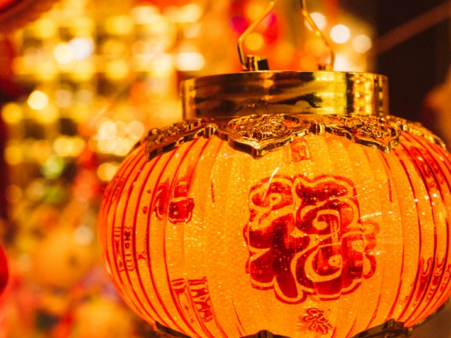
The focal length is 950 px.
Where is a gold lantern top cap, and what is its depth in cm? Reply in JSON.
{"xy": [285, 93], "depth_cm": 31.9}
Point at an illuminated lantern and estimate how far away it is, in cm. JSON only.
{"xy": [286, 230], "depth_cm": 30.2}
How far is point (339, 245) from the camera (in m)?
0.30
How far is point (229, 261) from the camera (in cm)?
30.7
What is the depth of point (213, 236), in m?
0.31
